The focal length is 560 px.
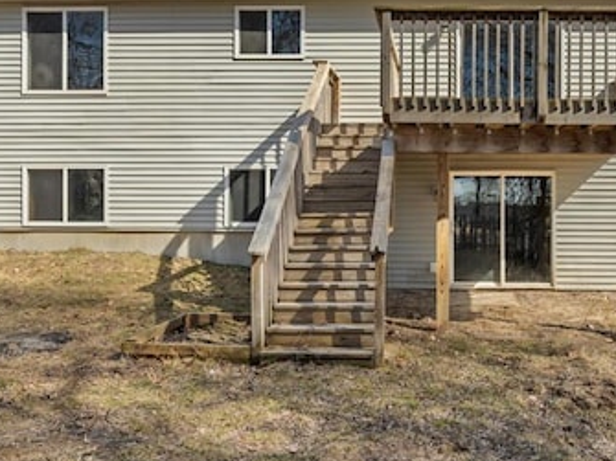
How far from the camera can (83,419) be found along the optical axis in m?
4.70

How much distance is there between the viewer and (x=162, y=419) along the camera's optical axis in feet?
15.1

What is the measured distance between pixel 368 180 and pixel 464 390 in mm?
3210

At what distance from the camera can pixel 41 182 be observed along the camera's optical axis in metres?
10.8

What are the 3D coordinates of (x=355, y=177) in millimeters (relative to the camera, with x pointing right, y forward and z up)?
(645, 7378, 705)

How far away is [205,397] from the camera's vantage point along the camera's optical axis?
16.4 ft

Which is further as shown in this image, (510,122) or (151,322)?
(151,322)

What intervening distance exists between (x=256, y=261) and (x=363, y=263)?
4.40 feet

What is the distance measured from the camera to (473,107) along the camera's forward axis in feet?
20.1

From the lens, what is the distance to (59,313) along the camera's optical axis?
8198 mm

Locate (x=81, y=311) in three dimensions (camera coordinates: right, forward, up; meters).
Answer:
(-2.87, 8.26, -1.02)

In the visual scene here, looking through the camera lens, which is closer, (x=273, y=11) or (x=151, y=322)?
(x=151, y=322)

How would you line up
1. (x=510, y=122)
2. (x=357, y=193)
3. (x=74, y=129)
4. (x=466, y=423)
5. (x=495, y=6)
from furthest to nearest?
1. (x=74, y=129)
2. (x=495, y=6)
3. (x=357, y=193)
4. (x=510, y=122)
5. (x=466, y=423)

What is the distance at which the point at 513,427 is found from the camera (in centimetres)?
412

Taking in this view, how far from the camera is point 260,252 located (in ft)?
18.1

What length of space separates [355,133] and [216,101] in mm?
3167

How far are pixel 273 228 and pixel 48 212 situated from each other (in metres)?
6.45

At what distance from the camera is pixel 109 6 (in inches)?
403

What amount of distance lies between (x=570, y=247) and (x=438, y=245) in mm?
3297

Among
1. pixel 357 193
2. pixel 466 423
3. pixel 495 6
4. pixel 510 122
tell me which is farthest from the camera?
pixel 495 6

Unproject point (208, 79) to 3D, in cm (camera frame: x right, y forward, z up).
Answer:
(-166, 1004, 263)

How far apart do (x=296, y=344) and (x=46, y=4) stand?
8.06 metres

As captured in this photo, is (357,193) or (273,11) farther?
(273,11)
